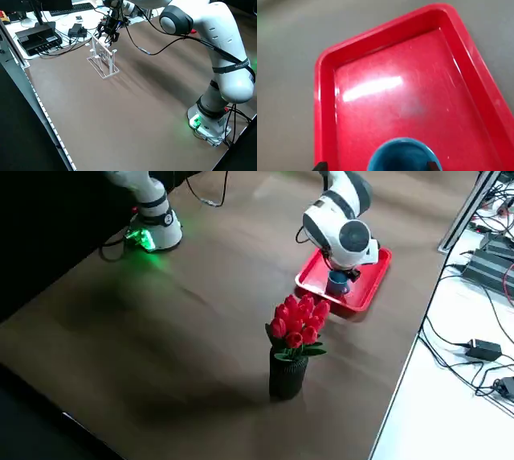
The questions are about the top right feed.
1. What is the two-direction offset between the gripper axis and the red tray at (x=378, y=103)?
Approximately 0.008 meters left and 0.041 meters up.
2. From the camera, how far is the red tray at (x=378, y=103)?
Looks like 0.276 meters.
